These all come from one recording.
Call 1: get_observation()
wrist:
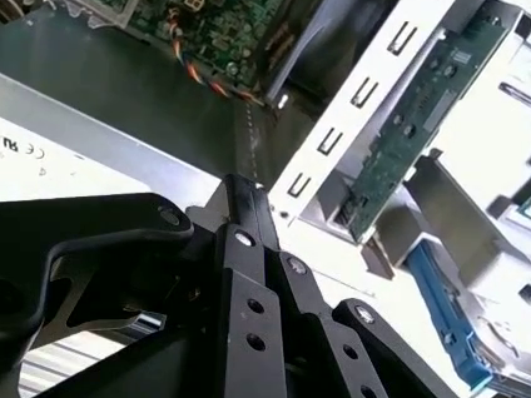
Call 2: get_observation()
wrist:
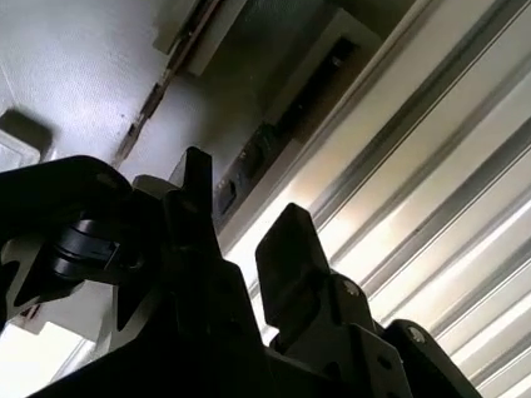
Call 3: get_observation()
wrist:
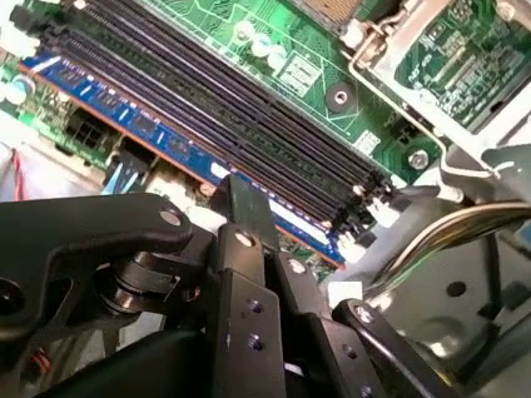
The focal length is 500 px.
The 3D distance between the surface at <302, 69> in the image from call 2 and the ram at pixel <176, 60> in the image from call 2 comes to 3 centimeters.
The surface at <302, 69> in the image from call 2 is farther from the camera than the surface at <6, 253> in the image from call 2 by 6 centimeters.
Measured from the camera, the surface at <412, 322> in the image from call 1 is 48 centimeters away.
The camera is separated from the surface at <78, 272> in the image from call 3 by 9 centimeters.
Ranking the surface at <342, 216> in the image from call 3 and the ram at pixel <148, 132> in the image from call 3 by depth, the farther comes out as the surface at <342, 216> in the image from call 3.
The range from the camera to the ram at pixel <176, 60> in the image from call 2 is 13 centimeters.
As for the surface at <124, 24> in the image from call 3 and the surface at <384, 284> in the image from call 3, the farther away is the surface at <384, 284> in the image from call 3.
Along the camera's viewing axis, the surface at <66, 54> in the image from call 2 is 15 centimeters out.
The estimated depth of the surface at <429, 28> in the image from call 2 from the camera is 16 centimeters.
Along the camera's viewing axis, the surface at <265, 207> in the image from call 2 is 19 centimeters out.
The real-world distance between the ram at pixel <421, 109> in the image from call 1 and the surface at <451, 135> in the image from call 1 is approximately 7 centimeters.
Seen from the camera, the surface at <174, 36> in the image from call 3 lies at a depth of 18 centimeters.
